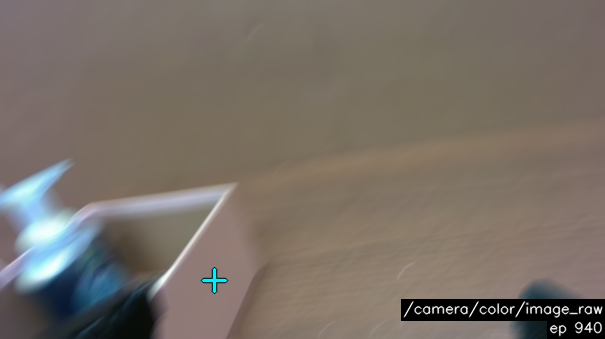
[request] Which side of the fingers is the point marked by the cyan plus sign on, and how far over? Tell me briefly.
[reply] It comes to 10.2 centimeters to the left.
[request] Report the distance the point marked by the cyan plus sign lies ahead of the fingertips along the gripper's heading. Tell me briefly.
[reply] About 18.3 centimeters along the axis.
